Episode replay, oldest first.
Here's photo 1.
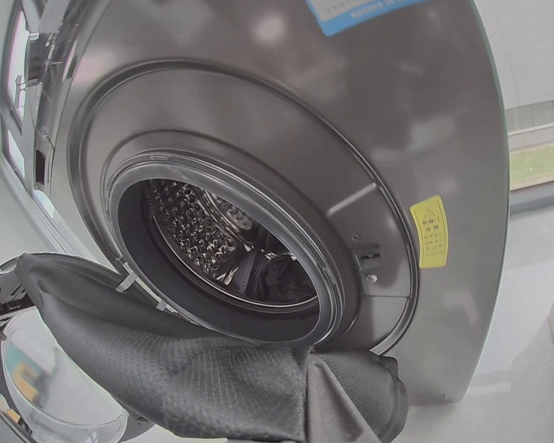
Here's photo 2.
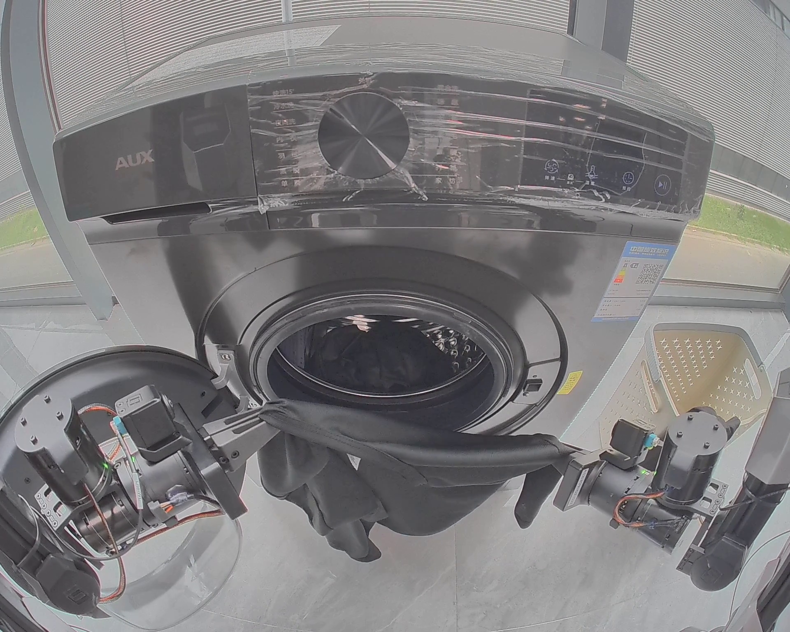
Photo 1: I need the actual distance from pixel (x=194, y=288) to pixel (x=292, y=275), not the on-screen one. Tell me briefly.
distance from pixel (x=194, y=288) to pixel (x=292, y=275) is roughly 19.7 cm
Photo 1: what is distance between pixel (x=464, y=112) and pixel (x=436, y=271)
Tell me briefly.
Pixel (x=464, y=112) and pixel (x=436, y=271) are 11.0 cm apart.
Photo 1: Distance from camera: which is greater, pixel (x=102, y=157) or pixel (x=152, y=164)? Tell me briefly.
Of pixel (x=102, y=157) and pixel (x=152, y=164), the one sitting further away is pixel (x=102, y=157).
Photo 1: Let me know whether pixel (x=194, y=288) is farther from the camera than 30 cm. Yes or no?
Yes
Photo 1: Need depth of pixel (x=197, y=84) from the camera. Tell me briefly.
Pixel (x=197, y=84) lies at roughly 12.2 cm from the camera.
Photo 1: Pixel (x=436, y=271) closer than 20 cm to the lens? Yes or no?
Yes
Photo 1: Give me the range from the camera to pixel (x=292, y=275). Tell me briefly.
Pixel (x=292, y=275) has a depth from the camera of 44.5 cm.
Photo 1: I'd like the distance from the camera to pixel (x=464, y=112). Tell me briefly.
The range from the camera to pixel (x=464, y=112) is 7.5 cm.
